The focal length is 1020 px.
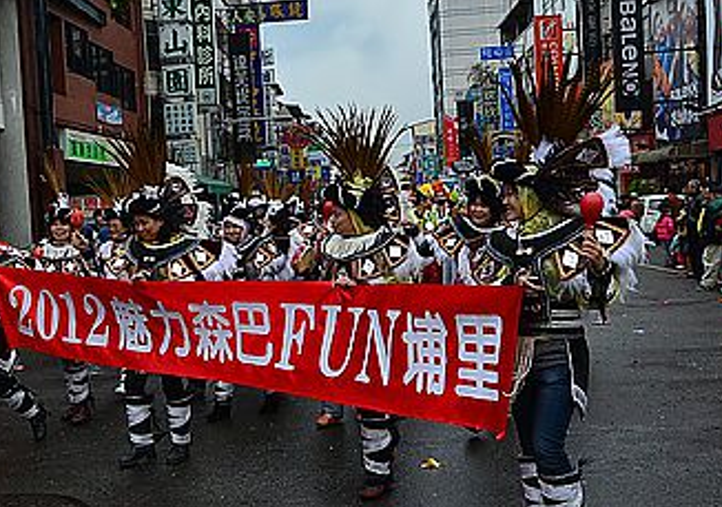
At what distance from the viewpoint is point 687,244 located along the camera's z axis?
71.5ft

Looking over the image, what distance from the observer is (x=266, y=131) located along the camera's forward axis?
65.2m

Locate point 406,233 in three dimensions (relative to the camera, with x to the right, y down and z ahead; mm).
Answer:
(313, -140, 7180)

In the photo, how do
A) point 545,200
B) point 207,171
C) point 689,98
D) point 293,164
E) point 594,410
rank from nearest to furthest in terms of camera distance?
point 545,200 < point 594,410 < point 689,98 < point 207,171 < point 293,164

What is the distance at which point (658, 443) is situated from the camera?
7503mm

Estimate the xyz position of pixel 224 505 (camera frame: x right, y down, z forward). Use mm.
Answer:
(-834, 1541, 6211)

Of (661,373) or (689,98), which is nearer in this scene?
(661,373)

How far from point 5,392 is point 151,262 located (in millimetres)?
1738

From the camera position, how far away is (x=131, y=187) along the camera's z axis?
892 cm

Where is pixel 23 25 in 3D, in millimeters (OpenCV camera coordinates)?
(-8366, -5655, 24645)

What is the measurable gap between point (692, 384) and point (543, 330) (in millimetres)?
5188

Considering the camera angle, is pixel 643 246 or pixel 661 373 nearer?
pixel 643 246

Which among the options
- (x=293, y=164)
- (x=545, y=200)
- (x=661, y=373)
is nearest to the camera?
(x=545, y=200)

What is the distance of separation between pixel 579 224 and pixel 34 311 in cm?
447

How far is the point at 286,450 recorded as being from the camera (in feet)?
24.9

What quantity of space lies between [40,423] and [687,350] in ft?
24.0

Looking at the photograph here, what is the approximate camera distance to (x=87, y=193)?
1245 inches

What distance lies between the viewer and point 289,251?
1026cm

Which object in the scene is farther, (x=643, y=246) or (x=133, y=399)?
(x=133, y=399)

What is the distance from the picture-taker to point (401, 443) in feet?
25.3

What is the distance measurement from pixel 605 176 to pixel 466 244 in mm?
976

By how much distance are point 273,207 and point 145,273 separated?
3682 millimetres

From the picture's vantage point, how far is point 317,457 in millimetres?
7346
